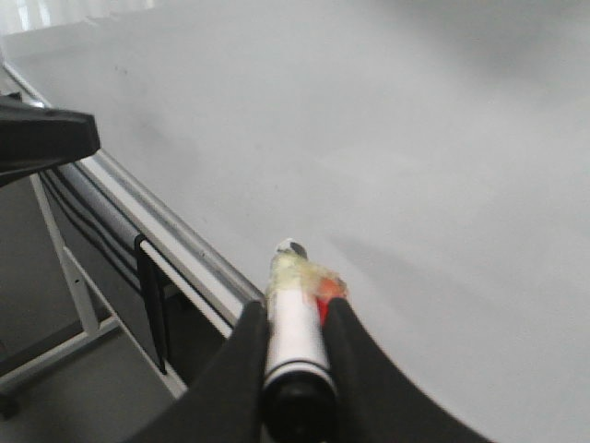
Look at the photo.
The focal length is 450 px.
lens-to-marker at (295, 336) distance	9.2 cm
depth of the spot at pixel (71, 291)	116.7 cm
the marker at (295, 336) / the spot at pixel (562, 373) distance	15.2 cm
farther item, the spot at pixel (69, 101) vs the spot at pixel (411, 224)	the spot at pixel (69, 101)
